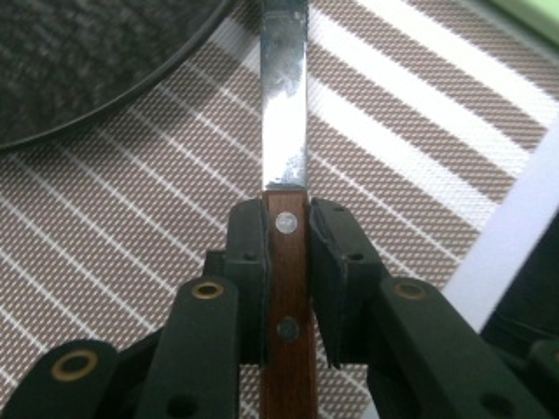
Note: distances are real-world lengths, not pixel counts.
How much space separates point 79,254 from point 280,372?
77 millimetres

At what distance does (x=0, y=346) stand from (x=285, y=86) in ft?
0.389

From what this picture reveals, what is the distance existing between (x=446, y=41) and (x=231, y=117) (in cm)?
8.3

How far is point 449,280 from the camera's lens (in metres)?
0.127

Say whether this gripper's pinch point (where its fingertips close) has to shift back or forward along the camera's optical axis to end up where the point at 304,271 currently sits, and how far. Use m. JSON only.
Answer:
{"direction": "back", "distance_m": 0.023}

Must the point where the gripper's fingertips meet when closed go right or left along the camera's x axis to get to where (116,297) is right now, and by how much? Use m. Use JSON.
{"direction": "left", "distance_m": 0.053}

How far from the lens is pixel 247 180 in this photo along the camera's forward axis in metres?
0.128

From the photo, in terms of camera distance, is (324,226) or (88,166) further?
(88,166)

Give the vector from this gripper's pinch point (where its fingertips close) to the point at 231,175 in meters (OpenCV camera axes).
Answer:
(-0.017, -0.019, 0.013)

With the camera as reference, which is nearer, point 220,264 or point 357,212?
point 220,264

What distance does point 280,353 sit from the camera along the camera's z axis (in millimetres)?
87

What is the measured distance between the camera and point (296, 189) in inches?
3.83

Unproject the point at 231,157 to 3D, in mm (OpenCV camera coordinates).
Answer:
(-17, -18, 128)

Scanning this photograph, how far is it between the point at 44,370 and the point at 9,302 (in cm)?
8.2

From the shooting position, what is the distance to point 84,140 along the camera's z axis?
4.92 inches

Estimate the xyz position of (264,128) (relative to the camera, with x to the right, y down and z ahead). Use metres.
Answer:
(-0.004, -0.021, 0.100)

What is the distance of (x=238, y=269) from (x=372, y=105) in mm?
88

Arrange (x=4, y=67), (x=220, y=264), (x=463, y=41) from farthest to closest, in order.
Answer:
(x=463, y=41) → (x=4, y=67) → (x=220, y=264)

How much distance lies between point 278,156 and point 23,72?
0.283 feet

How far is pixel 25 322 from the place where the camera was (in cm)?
11.4

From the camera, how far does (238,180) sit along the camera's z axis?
0.127m

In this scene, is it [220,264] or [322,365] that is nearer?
[220,264]

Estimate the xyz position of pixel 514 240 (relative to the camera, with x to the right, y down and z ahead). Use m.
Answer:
(0.077, 0.010, 0.131)

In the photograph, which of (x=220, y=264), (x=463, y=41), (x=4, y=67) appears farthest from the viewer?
(x=463, y=41)

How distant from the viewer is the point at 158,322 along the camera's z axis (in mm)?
118

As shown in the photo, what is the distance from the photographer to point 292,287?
3.55 inches

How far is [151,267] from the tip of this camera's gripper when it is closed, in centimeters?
4.4
